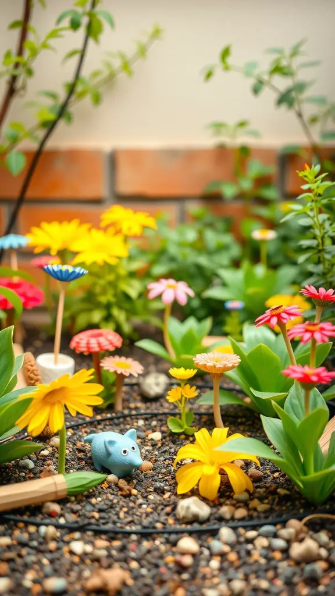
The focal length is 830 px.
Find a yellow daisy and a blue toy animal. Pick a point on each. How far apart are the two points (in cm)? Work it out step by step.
Yellow daisy: pixel (59, 399), depth ~ 66.1 cm
Blue toy animal: pixel (115, 452), depth ~ 69.8 cm
Offset across the image ~ 6.5 cm
Depth offset = 69.8 - 66.1 = 3.7 cm
Straight-line distance = sqrt(offset across the image**2 + depth offset**2) = sqrt(6.5**2 + 3.7**2) = 7.5 cm
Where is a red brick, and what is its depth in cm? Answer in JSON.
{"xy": [175, 170], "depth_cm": 108.9}
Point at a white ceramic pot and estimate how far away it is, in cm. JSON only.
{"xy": [53, 368], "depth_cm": 83.3}
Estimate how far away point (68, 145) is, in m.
1.10
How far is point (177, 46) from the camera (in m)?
1.06
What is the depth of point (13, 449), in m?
0.69
